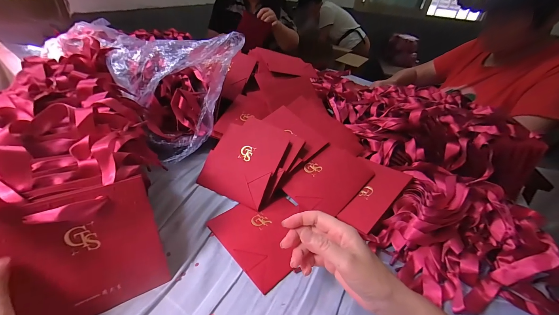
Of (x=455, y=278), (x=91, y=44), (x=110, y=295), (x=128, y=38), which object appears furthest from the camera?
(x=128, y=38)

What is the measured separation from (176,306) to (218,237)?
10.1 centimetres

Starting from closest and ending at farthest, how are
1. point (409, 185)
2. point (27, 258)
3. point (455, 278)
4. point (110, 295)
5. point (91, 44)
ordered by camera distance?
point (27, 258) < point (110, 295) < point (455, 278) < point (409, 185) < point (91, 44)

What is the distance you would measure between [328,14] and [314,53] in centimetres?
98.5

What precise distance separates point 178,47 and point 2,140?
31.0cm

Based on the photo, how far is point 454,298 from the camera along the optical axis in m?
0.303

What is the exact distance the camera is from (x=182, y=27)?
4.013ft

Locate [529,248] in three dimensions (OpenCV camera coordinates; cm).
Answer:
(34.5, 12.6, 32.4)

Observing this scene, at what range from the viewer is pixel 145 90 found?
44.4cm

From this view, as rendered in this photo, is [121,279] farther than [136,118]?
No

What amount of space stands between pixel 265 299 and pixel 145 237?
6.49 inches

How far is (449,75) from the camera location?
2.844 feet

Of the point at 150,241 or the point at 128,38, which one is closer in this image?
the point at 150,241

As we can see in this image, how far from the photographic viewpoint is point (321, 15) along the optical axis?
2.121 metres

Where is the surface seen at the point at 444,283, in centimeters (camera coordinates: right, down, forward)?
(22.9, 17.3, 32.5)

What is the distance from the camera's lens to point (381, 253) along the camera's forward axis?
36.2cm

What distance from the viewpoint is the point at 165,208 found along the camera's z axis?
390mm

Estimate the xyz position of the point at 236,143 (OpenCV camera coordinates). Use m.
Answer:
(-0.085, -0.028, 0.463)

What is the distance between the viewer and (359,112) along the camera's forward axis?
58.5 cm

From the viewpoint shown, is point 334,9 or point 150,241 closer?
point 150,241

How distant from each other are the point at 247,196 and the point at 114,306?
0.217 m

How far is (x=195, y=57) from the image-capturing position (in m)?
0.487

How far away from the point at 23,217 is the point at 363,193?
43.4 cm
